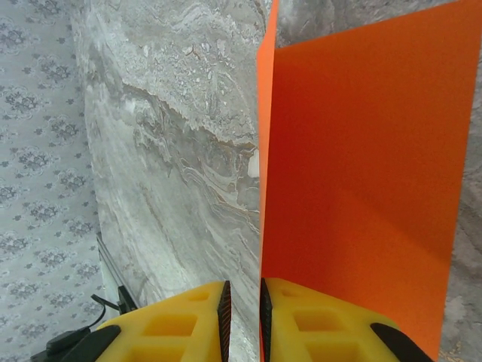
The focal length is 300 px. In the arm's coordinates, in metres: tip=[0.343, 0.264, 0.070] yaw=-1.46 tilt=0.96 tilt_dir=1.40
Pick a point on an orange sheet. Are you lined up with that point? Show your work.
Orange sheet: at (365, 115)
Where the gripper would land, going straight down: (342, 250)
Gap right in the picture ≈ 0.007 m
Gap up in the picture ≈ 0.055 m
Picture right, in the arm's axes = (cos(yaw), sin(yaw)) = (cos(-1.46), sin(-1.46)) = (0.111, -0.994)
Picture up, in the arm's axes = (-sin(yaw), cos(yaw)) = (0.994, 0.111)
Move = gap right * picture right + gap up * picture up = 0.007 * (0.111, -0.994) + 0.055 * (0.994, 0.111) = (0.055, -0.001) m
New position = tip + move = (0.343, 0.264) + (0.055, -0.001) = (0.398, 0.263) m
Length of the move = sqrt(0.055^2 + (-0.001)^2) = 0.055 m
Lined up (within 0.02 m)? 0.055 >= 0.02, so no
